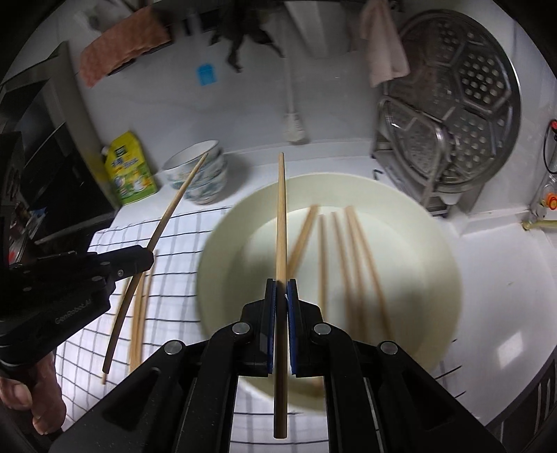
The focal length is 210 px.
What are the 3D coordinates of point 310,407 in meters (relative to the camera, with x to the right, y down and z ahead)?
(0.023, 0.130, 0.125)

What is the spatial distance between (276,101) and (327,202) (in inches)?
9.51

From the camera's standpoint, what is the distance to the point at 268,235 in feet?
1.005

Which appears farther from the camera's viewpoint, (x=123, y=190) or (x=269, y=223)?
(x=123, y=190)

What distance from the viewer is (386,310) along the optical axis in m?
0.214

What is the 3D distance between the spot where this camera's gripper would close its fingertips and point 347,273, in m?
0.149

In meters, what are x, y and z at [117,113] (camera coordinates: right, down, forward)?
(-0.379, -0.290, 0.327)

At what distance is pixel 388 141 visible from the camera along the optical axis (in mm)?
428

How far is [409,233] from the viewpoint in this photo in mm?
261

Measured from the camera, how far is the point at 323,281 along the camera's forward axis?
25.0cm

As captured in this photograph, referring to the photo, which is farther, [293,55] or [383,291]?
[293,55]

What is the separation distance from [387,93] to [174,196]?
525 mm

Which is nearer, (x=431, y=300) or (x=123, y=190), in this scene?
(x=431, y=300)

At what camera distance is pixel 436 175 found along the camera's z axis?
24.7 centimetres

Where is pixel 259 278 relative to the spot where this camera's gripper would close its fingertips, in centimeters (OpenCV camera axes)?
(-2.6, 1.5, 13.4)

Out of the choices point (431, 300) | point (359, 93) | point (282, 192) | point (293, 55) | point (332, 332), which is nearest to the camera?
point (332, 332)

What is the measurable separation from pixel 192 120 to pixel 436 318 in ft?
1.783

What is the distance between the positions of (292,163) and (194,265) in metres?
0.307

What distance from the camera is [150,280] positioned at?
0.304m

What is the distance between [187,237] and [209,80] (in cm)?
27.8

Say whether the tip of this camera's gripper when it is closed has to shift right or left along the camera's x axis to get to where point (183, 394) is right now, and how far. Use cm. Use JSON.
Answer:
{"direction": "left", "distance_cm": 3.3}

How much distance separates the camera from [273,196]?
0.987 ft

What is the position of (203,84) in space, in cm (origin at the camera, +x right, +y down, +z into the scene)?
(-12.9, -26.1, 27.9)

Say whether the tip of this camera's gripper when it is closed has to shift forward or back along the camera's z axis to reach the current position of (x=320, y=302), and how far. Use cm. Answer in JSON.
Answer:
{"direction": "forward", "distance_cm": 10.4}

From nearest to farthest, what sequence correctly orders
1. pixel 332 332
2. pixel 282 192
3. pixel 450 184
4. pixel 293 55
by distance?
pixel 332 332, pixel 282 192, pixel 450 184, pixel 293 55

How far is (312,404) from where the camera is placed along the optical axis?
0.443 feet

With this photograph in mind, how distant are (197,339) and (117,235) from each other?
320 millimetres
